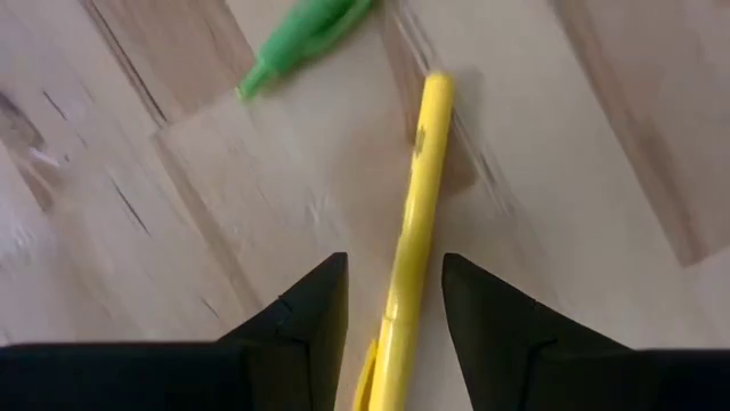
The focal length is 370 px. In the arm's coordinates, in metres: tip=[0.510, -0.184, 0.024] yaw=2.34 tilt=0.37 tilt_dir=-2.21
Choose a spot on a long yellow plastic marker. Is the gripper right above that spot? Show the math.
Long yellow plastic marker: pixel (407, 228)
Spot straight below the gripper: (401, 271)
Gap right in the picture ≈ 0.002 m
Gap up in the picture ≈ 0.013 m
Picture right, in the arm's axes = (cos(yaw), sin(yaw)) = (cos(2.34), sin(2.34)) = (-0.696, 0.718)
Picture up, in the arm's axes = (-sin(yaw), cos(yaw)) = (-0.718, -0.696)
Move = gap right × picture right + gap up × picture up = 0.002 × (-0.696, 0.718) + 0.013 × (-0.718, -0.696) = (-0.011, -0.008) m
New position = tip + move = (0.510, -0.184) + (-0.011, -0.008) = (0.499, -0.192) m
Distance to move = √((-0.011)² + (-0.008)²) = 0.014 m
Lined up (within 0.02 m)? 0.014 < 0.02, so yes
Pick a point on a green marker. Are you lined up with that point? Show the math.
Green marker: pixel (305, 37)
Spot straight below the gripper: (401, 271)
Gap right in the picture ≈ -0.029 m
Gap up in the picture ≈ 0.071 m
Picture right, in the arm's axes = (cos(yaw), sin(yaw)) = (cos(2.34), sin(2.34)) = (-0.696, 0.718)
Picture up, in the arm's axes = (-sin(yaw), cos(yaw)) = (-0.718, -0.696)
Move = gap right × picture right + gap up × picture up = -0.029 × (-0.696, 0.718) + 0.071 × (-0.718, -0.696) = (-0.031, -0.070) m
New position = tip + move = (0.510, -0.184) + (-0.031, -0.070) = (0.479, -0.254) m
Distance to move = √((-0.031)² + (-0.070)²) = 0.077 m
Lined up (within 0.02 m)? 0.077 ≥ 0.02, so no
